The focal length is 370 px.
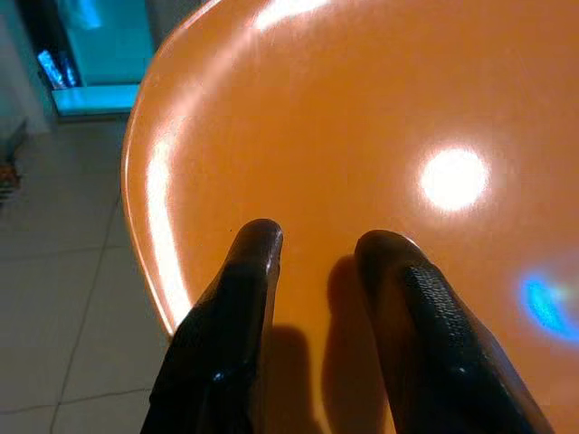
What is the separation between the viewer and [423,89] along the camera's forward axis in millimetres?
130

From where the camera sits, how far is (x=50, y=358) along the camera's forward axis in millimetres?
877

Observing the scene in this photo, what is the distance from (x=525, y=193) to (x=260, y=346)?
103mm

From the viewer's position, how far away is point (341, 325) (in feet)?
0.35

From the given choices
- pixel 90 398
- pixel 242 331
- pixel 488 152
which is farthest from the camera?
pixel 90 398

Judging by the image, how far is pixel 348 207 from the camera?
0.12m

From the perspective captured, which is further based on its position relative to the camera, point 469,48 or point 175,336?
point 469,48

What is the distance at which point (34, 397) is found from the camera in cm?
82.6

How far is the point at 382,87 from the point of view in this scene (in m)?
0.13

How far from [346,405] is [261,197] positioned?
6.8 cm

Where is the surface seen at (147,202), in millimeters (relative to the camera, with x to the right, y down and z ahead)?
(-47, -4, 119)

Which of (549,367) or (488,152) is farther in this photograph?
(488,152)

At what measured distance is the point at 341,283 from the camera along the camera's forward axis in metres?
0.11

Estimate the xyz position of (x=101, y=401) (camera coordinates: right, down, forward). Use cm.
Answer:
(-43.3, 41.9, 81.7)

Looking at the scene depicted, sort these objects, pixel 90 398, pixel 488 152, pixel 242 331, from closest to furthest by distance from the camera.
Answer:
pixel 242 331
pixel 488 152
pixel 90 398

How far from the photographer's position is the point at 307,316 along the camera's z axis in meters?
0.11

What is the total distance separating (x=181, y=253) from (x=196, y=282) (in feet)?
0.04

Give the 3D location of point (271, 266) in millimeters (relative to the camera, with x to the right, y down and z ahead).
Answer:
(-5, 11, 84)

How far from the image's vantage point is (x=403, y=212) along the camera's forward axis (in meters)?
0.12

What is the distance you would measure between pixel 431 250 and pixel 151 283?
87mm

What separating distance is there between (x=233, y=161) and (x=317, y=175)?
2.9 cm

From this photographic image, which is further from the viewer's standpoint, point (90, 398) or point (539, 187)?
point (90, 398)

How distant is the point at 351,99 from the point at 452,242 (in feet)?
0.20
